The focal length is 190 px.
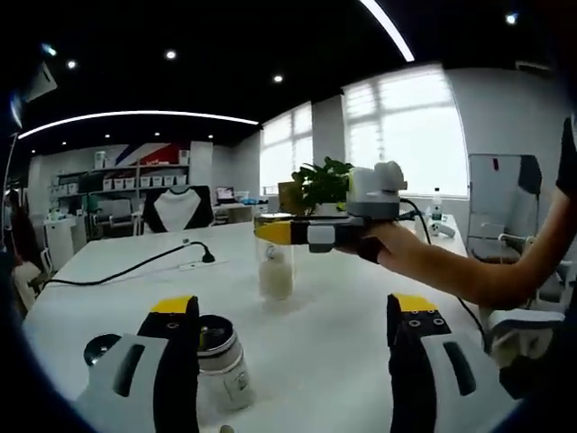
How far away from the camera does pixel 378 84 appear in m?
2.060

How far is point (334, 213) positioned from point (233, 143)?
5297mm

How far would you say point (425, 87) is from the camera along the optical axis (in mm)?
1578

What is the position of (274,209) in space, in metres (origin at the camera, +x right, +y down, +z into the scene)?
(-0.228, -0.057, 2.158)

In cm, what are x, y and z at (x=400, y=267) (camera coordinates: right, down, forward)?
(12.8, 6.3, 19.6)

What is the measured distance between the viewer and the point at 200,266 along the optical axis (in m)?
0.428

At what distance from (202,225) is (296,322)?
0.969 meters

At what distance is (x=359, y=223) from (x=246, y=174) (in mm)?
4907

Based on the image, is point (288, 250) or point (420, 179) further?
point (420, 179)

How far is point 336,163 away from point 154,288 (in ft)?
2.967

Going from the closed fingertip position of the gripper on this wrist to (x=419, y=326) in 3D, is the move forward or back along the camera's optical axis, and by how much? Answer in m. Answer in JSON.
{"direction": "back", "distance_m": 0.054}

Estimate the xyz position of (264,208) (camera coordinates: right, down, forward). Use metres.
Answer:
(-0.481, -0.095, 3.027)

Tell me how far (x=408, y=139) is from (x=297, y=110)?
226.0 cm

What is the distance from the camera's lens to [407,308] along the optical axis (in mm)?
90

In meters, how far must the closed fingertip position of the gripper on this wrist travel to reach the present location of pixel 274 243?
0.101

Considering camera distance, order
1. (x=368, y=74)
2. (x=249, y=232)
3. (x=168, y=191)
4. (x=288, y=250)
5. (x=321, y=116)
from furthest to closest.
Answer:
(x=321, y=116) → (x=368, y=74) → (x=168, y=191) → (x=249, y=232) → (x=288, y=250)

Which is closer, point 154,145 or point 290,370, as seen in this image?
point 290,370

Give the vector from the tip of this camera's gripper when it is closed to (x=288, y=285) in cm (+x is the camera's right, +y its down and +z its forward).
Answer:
(-0.6, 4.8, 12.6)

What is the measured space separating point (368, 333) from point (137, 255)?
0.665 m

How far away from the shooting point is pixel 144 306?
0.219m

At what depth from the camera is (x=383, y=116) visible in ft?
6.983

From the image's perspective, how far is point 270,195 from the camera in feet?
13.327

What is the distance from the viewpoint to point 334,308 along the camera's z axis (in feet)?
0.882

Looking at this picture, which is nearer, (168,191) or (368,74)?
(168,191)

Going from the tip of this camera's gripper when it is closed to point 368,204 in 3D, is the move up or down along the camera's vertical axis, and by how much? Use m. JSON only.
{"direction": "up", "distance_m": 0.063}

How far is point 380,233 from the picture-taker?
0.210 metres

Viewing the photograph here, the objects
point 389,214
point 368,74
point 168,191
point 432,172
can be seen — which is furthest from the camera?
point 368,74
